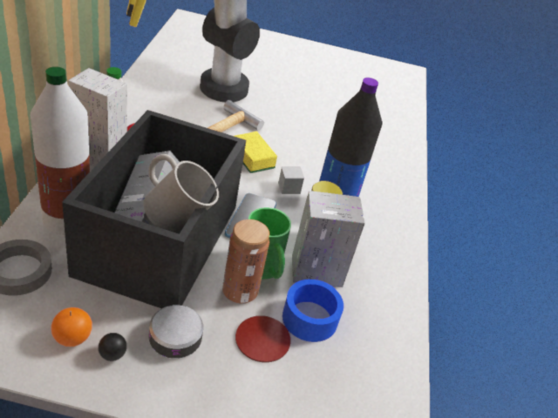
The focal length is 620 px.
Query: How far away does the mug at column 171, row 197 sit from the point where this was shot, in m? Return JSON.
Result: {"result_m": 0.98}
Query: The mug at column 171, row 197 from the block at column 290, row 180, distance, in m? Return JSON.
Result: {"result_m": 0.38}
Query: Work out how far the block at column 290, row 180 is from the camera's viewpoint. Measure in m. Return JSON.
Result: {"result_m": 1.29}
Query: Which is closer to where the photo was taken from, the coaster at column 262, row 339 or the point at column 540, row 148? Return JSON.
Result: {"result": "coaster at column 262, row 339"}
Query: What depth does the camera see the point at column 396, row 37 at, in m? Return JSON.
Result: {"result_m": 3.88}
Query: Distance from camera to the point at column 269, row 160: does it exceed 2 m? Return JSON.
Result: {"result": false}
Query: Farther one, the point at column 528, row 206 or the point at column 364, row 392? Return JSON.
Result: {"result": "point at column 528, row 206"}
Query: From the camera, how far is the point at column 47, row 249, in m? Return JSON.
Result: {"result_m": 1.06}
